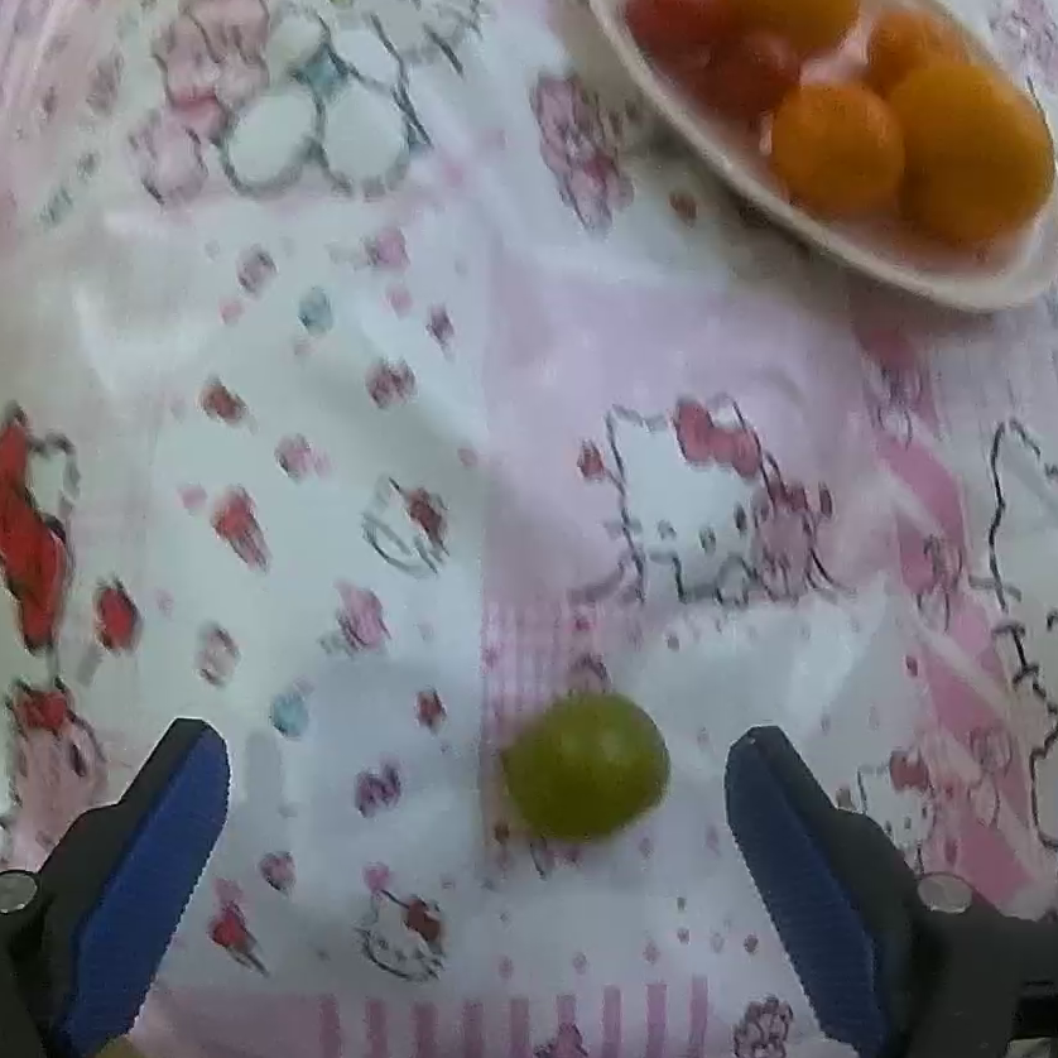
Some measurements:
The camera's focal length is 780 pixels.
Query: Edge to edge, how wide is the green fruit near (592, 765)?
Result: approx. 0.031 meters
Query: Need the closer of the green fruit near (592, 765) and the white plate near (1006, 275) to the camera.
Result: the green fruit
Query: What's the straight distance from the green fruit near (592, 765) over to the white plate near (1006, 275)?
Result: approx. 0.212 meters
